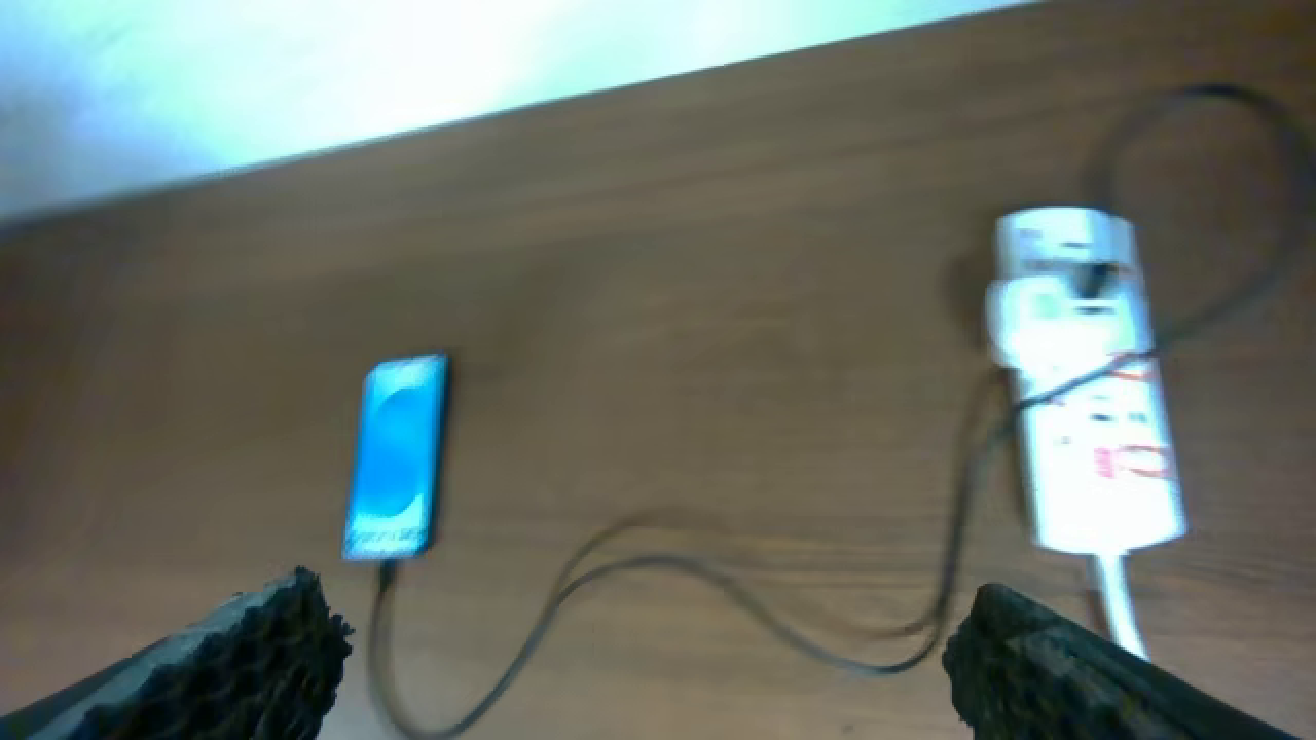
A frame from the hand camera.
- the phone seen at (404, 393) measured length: 6.3 in.
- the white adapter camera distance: 14.4 in.
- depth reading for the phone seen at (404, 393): 21.6 in.
